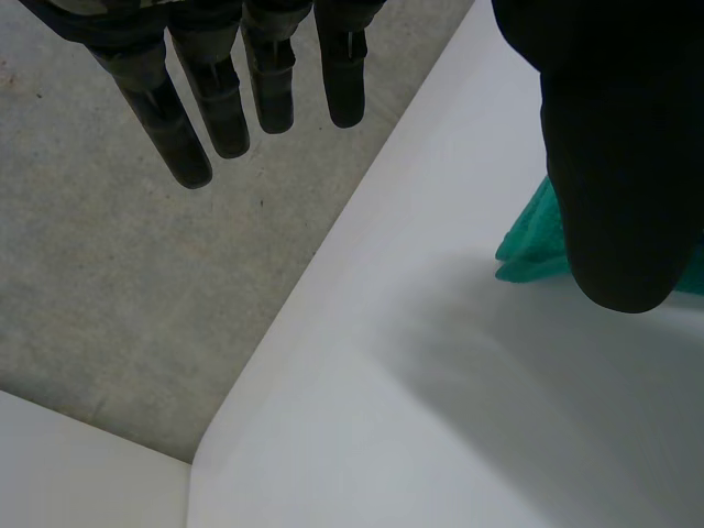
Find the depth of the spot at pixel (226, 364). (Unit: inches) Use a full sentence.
The camera sees the spot at pixel (226, 364) at a depth of 23.6 inches.
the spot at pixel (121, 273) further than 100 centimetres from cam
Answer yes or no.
No
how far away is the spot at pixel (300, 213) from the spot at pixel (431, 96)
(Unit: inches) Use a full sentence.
The segment joining the spot at pixel (431, 96) and the spot at pixel (300, 213) has a length of 9.2 inches.
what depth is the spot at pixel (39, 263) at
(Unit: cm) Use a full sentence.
In this image, the depth of the spot at pixel (39, 263) is roughly 51.1 centimetres.
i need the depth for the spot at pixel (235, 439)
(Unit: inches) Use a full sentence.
Measured from the camera, the spot at pixel (235, 439) is 19.2 inches away.
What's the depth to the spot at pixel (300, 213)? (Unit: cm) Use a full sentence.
The distance from the camera to the spot at pixel (300, 213) is 60.2 centimetres.
